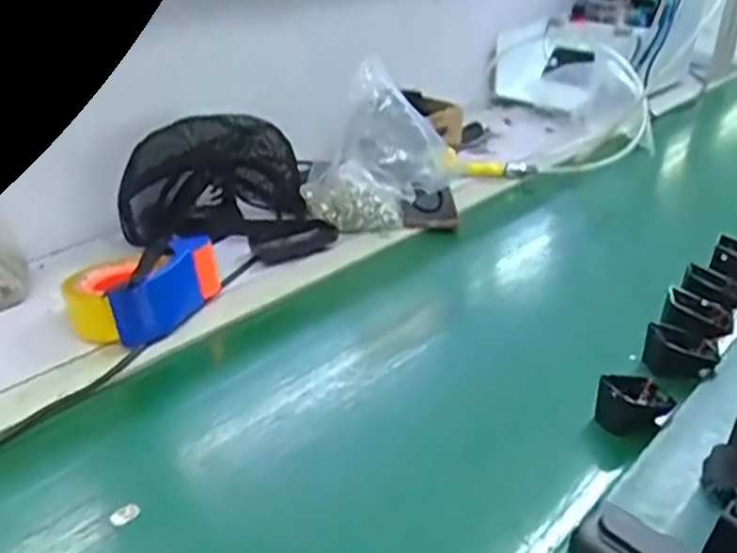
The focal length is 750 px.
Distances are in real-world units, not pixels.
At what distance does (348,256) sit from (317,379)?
0.347 m

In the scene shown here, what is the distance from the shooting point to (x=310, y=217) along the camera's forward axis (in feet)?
3.338

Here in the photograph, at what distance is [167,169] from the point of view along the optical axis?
938 mm

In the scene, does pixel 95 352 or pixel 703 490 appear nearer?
pixel 703 490

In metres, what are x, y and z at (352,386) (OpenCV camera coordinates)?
(-0.014, 0.102, 0.698)

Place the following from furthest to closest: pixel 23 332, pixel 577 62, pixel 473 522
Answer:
pixel 577 62, pixel 473 522, pixel 23 332

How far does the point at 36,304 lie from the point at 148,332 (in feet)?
0.555

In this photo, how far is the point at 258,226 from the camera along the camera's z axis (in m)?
1.016

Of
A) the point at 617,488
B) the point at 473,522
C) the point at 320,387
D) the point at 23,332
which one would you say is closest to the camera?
the point at 617,488

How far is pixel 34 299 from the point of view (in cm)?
83.3

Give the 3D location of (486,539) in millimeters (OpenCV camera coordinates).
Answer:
(194, 432, 1232)

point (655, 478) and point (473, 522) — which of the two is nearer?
point (655, 478)

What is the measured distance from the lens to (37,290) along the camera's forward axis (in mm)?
851

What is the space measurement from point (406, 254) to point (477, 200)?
0.231 metres

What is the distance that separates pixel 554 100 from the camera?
1462 mm

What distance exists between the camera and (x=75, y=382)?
2.266 feet

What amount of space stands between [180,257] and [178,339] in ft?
0.275

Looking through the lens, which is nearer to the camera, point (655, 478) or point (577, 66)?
point (655, 478)

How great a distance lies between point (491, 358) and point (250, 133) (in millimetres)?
530

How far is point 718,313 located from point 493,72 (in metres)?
0.877

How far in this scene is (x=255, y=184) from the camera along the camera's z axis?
3.372 feet

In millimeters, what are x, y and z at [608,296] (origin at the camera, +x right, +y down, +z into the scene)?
(364, 31, 1136)

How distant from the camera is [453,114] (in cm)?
120.9
